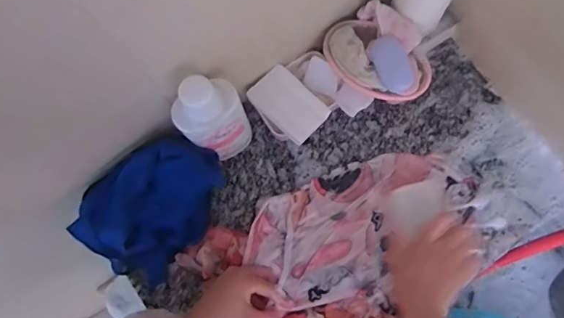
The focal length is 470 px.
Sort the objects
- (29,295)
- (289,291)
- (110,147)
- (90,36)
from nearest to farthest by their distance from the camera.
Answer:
(90,36)
(110,147)
(289,291)
(29,295)

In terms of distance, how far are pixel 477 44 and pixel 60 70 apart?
564 millimetres

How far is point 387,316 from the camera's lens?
631 mm

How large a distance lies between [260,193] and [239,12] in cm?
27.5

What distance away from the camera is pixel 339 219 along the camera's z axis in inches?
26.54

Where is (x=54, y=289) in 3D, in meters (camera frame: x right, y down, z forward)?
(-0.511, 0.293, 1.116)

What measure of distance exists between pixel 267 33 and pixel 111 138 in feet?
0.729

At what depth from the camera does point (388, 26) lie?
62.7 centimetres

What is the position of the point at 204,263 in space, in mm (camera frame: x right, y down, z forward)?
(-104, 141, 651)

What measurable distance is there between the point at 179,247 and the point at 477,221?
16.66 inches

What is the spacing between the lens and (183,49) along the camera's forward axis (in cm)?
50.6

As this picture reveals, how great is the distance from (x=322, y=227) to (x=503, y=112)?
32.6cm

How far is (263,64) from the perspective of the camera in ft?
2.104

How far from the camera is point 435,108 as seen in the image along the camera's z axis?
701 millimetres

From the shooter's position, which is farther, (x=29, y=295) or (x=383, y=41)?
(x=29, y=295)

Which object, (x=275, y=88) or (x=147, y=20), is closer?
(x=147, y=20)

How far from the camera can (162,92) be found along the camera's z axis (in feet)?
1.765

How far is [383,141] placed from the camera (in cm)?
69.6

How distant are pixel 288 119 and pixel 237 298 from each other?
24.7cm

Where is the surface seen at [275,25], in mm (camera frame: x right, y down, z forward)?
(-7, -164, 573)

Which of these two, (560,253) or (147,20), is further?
(560,253)

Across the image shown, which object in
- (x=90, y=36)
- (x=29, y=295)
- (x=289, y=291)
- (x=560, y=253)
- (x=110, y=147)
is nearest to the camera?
(x=90, y=36)

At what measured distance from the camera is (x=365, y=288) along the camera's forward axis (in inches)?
25.55
